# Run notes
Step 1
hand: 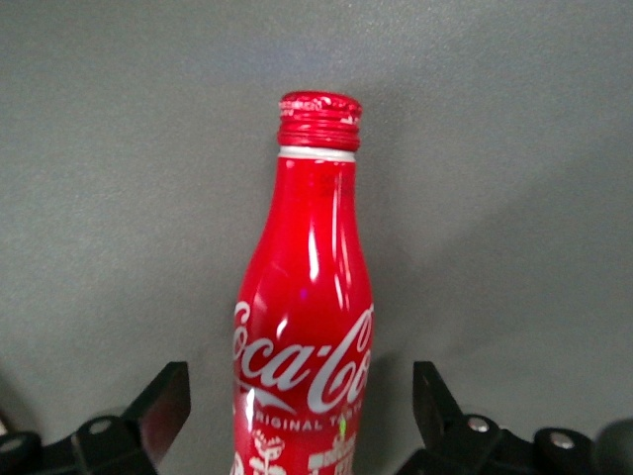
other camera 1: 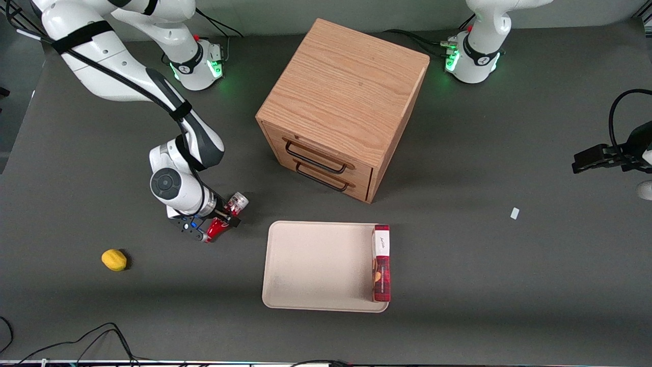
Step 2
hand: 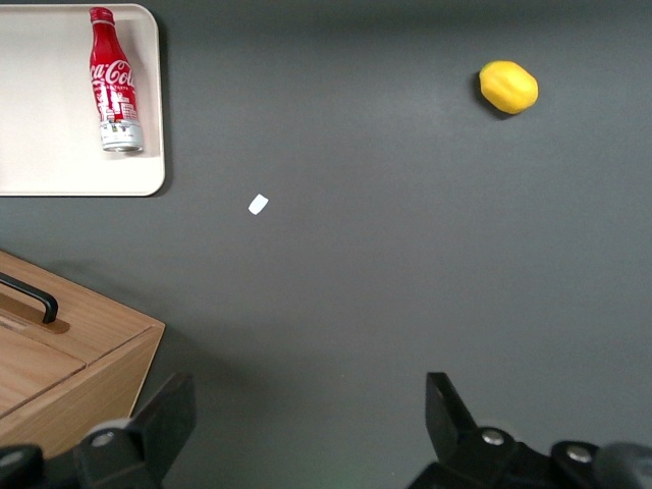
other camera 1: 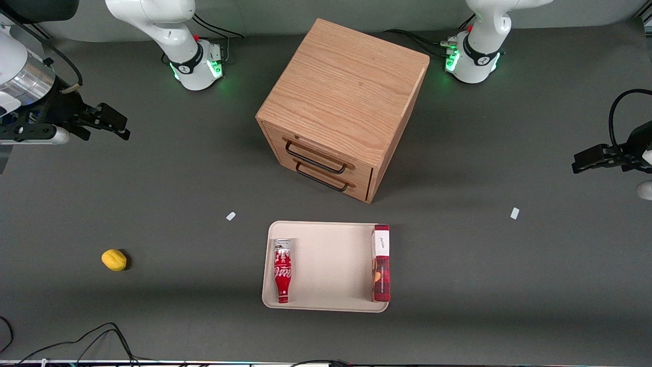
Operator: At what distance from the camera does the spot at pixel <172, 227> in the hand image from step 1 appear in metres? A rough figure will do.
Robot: 0.16 metres from the camera.
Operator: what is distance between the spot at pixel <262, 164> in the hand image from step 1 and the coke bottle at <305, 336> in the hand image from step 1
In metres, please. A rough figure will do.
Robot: Looks like 0.07 metres.
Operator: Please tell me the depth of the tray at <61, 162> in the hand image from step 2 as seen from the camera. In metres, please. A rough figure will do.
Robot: It's 0.58 metres away.
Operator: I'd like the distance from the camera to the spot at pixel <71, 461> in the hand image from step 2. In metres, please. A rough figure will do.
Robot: Depth: 0.09 metres.
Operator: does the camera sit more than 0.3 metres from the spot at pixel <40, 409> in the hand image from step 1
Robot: No.
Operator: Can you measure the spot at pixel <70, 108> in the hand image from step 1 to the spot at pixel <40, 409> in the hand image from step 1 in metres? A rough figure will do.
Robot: Best guess: 0.14 metres.
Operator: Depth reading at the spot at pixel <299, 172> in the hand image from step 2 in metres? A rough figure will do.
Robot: It's about 0.58 metres away.
